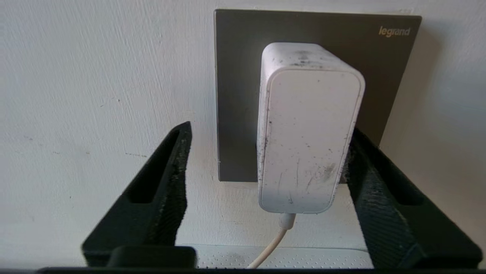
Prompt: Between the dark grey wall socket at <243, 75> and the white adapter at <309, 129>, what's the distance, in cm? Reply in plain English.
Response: Taking depth into account, the dark grey wall socket at <243, 75> and the white adapter at <309, 129> are 4.9 cm apart.

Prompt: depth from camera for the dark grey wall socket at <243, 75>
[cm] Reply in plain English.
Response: The dark grey wall socket at <243, 75> sits 12.1 cm from the camera.

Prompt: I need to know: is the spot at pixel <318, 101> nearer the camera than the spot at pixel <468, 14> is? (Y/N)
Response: Y

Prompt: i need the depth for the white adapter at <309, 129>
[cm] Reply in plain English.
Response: The distance between the lens and the white adapter at <309, 129> is 8.8 cm.

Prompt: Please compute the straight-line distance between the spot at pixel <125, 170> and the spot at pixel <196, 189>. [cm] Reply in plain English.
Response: The estimated distance from the spot at pixel <196, 189> to the spot at pixel <125, 170> is 4.7 cm.

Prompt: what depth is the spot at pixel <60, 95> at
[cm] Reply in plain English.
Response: The distance from the camera to the spot at pixel <60, 95> is 13.7 cm.

